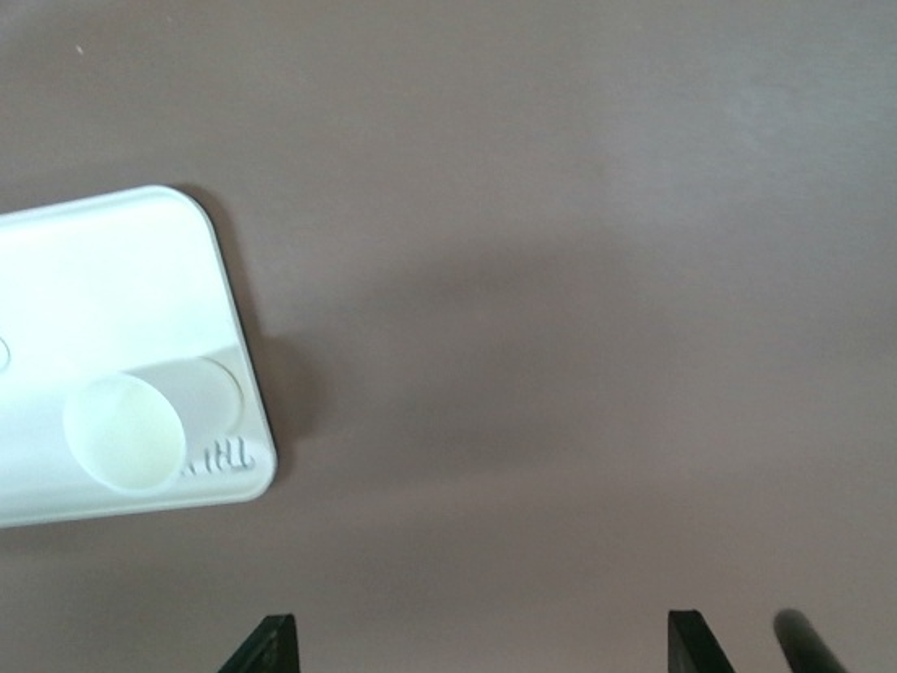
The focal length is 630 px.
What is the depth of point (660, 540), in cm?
43.7
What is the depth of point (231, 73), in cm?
38.5
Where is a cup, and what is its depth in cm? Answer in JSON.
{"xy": [138, 423], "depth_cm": 38.9}
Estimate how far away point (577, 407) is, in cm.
41.8
